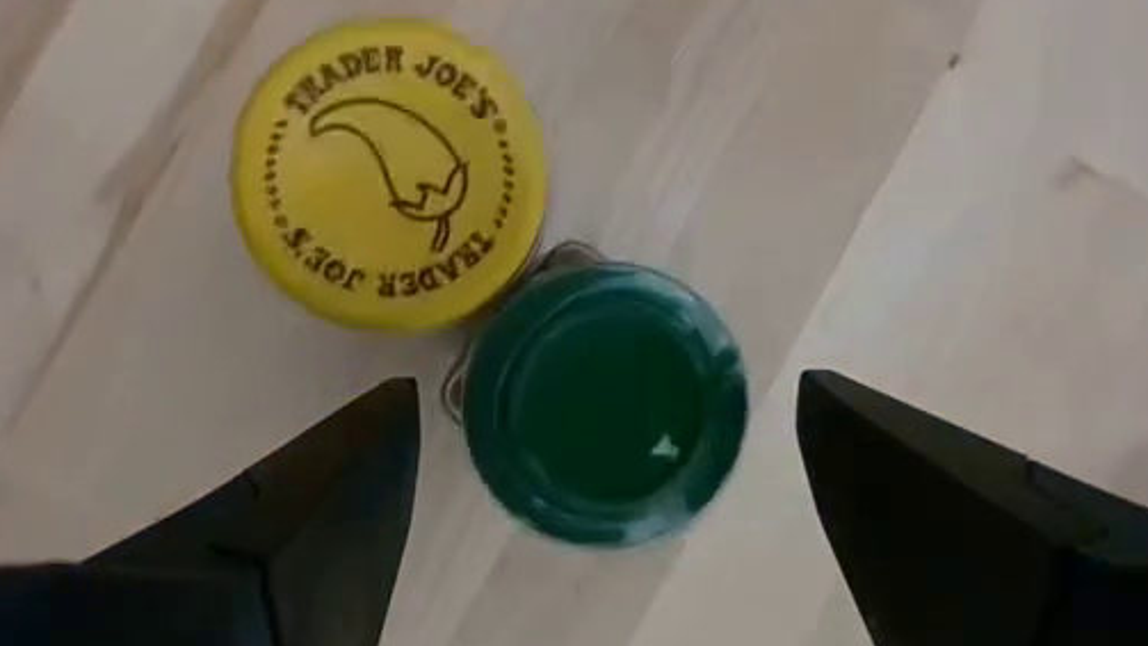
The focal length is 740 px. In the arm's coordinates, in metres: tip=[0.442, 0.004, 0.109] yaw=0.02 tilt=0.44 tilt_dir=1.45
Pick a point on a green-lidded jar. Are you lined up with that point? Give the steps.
Green-lidded jar: pixel (603, 391)
Going straight down, the gripper lands at: (595, 402)
Offset right in the image ≈ 0.001 m
Offset up in the image ≈ 0.002 m
Image right, in the arm's axes = (cos(yaw), sin(yaw)) = (cos(0.02), sin(0.02)) = (1.000, 0.020)
Image up, in the arm's axes = (-sin(yaw), cos(yaw)) = (-0.020, 1.000)
Move = offset right × image right + offset up × image up = 0.001 × (1.000, 0.020) + 0.002 × (-0.020, 1.000) = (0.001, 0.002) m
Goal = tip + move = (0.442, 0.004) + (0.001, 0.002) = (0.443, 0.006) m
Length of the move = √(0.001² + 0.002²) = 0.002 m
Lined up (within 0.02 m)? 0.002 < 0.02, so yes
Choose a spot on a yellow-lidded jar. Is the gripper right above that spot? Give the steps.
Yellow-lidded jar: pixel (391, 156)
Going straight down, the gripper lands at: (595, 402)
Offset right in the image ≈ -0.031 m
Offset up in the image ≈ 0.037 m
Image right, in the arm's axes = (cos(yaw), sin(yaw)) = (cos(0.02), sin(0.02)) = (1.000, 0.020)
Image up, in the arm's axes = (-sin(yaw), cos(yaw)) = (-0.020, 1.000)
Move = offset right × image right + offset up × image up = -0.031 × (1.000, 0.020) + 0.037 × (-0.020, 1.000) = (-0.032, 0.036) m
Goal = tip + move = (0.442, 0.004) + (-0.032, 0.036) = (0.410, 0.040) m
Length of the move = √((-0.032)² + 0.036²) = 0.048 m
Lined up (within 0.02 m)? 0.048 ≥ 0.02, so no
